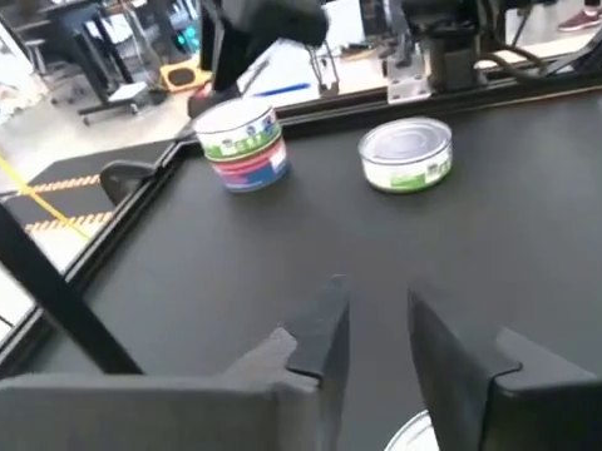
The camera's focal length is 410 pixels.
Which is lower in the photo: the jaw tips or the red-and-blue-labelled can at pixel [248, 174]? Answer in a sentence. In the photo, the jaw tips appear lower than the red-and-blue-labelled can at pixel [248, 174].
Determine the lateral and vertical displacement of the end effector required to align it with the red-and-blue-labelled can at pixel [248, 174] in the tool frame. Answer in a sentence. It's 10.6 cm to the left and 3.6 cm down in the gripper's frame.
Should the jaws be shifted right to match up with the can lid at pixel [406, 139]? yes
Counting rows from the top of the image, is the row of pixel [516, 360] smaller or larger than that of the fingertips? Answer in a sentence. The row number is larger for pixel [516, 360].
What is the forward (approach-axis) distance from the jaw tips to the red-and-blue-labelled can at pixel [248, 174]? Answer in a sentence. Moving straight along its axis, the tool tip reaches the level of the red-and-blue-labelled can at pixel [248, 174] after 32.2 cm.
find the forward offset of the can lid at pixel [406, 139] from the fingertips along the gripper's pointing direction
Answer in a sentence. The gripper's remaining advance to be level with the can lid at pixel [406, 139] is 29.2 cm.
